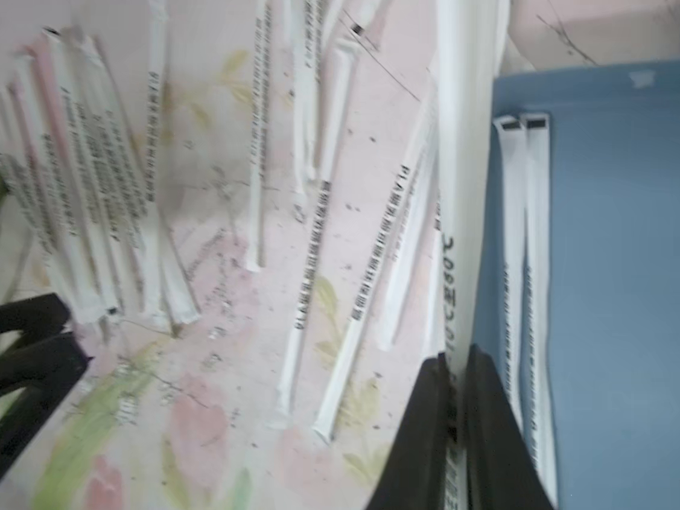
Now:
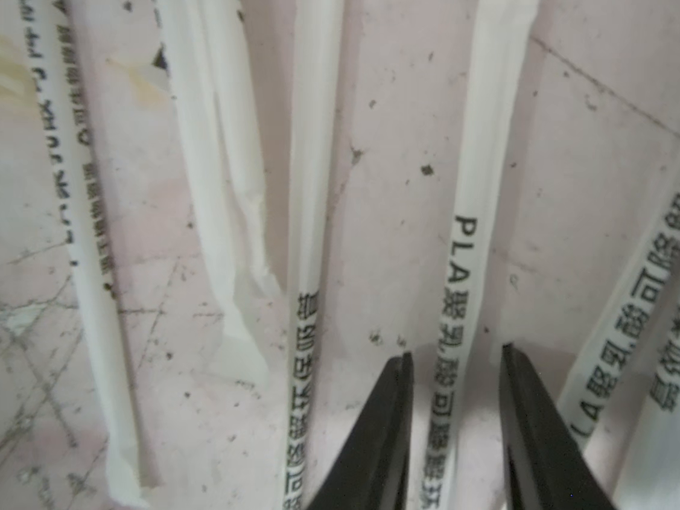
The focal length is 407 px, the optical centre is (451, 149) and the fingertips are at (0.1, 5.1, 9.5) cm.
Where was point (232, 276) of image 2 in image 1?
[301, 176]
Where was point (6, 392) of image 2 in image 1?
[218, 218]
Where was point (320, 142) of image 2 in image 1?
[337, 126]
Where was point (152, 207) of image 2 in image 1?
[280, 146]
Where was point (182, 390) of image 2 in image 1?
[277, 223]
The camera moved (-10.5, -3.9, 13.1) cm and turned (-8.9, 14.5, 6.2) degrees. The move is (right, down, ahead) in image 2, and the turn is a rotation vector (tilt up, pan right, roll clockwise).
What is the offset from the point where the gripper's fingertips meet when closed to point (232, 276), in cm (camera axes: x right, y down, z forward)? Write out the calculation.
In image 1: (301, 176)
Lens distortion: small
Without the rotation = (301, 176) rotated by (8.9, -14.5, -6.2) degrees = (170, 136)
Parallax in y = 136 - 276 = -140 px
Pixels from centre = 136 - 149 = -13 px
Depth = (focal length * move down - pixels from centre * move ahead) / parallax = (407 * (-3.9) - (-13) * 13.1) / (-140) = (-1587.3 - (-170.3)) / (-140) = -1417 / (-140) = 10.1 cm
Right of the camera ~ -5.4 cm
Down from the camera ~ 2.9 cm
From the fingertips = (right, down, depth) - fingertips = (-5.4, 2.9, 10.1) - (0.1, 5.1, 9.5) = (-5.5, -2.2, 0.6) cm
Between the fingers? no
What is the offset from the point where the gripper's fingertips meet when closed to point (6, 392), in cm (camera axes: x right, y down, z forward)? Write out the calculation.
In image 1: (218, 218)
Lens distortion: small
Without the rotation = (218, 218) rotated by (8.9, -14.5, -6.2) degrees = (70, 197)
Parallax in y = 197 - 392 = -195 px
Pixels from centre = 197 - 149 = 48 px
Depth = (focal length * move down - pixels from centre * move ahead) / parallax = (407 * (-3.9) - 48 * 13.1) / (-195) = (-1587.3 - 628.8) / (-195) = -2216.1 / (-195) = 11.4 cm
Right of the camera ~ -12.5 cm
Down from the camera ~ 6.4 cm
From the fingertips = (right, down, depth) - fingertips = (-12.5, 6.4, 11.4) - (0.1, 5.1, 9.5) = (-12.6, 1.3, 1.9) cm
Between the fingers? no
